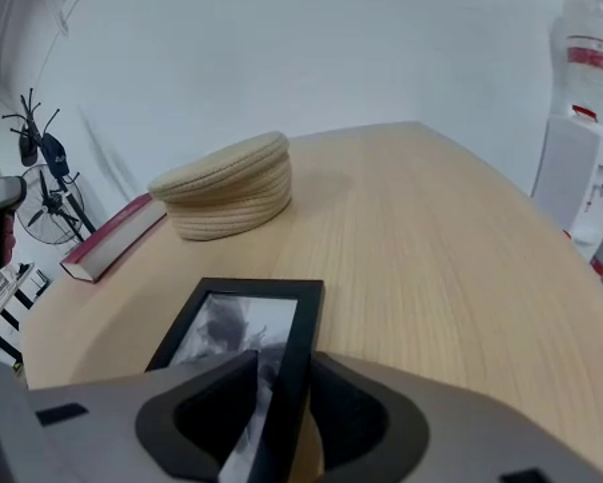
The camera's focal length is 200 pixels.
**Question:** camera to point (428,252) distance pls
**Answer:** approximately 6.3 inches

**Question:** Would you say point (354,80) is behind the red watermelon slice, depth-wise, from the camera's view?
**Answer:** This image doesn't seem to have a red watermelon slice in it.

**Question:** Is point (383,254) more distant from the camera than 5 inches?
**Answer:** yes

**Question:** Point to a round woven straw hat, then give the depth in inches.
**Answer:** (227,186), 7.9 inches

